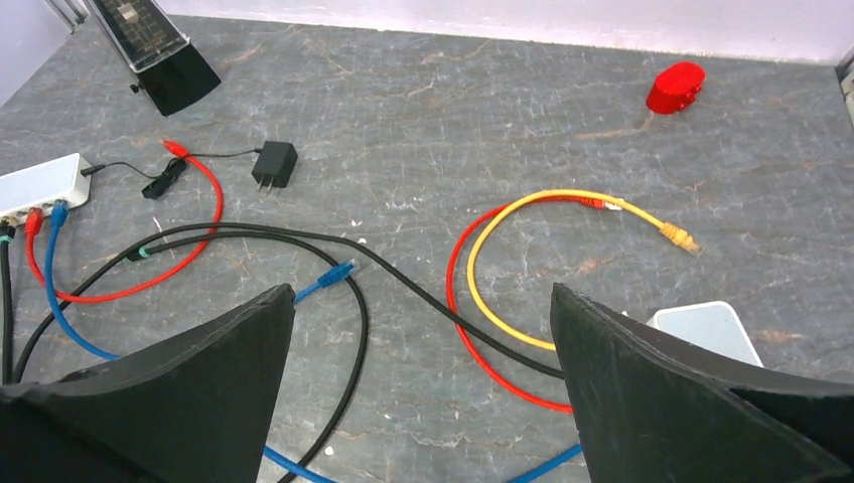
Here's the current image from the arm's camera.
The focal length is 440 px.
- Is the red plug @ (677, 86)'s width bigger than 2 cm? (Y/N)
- Y.
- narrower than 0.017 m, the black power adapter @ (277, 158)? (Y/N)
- N.
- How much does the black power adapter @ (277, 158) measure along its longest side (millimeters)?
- 56 mm.
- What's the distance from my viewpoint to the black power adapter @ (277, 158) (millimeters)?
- 499 mm.
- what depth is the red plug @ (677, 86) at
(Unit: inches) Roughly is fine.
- 19 in.
